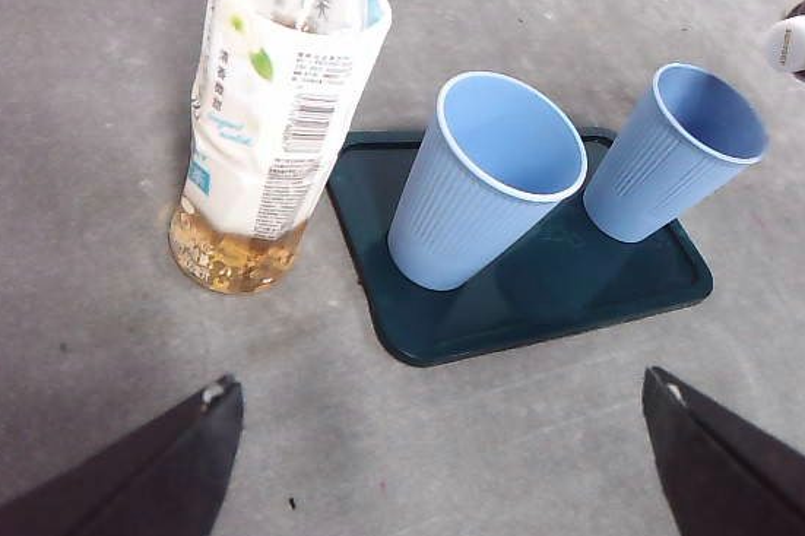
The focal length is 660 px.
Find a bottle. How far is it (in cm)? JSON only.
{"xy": [298, 15], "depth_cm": 22.7}
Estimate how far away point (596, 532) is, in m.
0.357
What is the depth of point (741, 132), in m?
0.451
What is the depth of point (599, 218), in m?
0.491
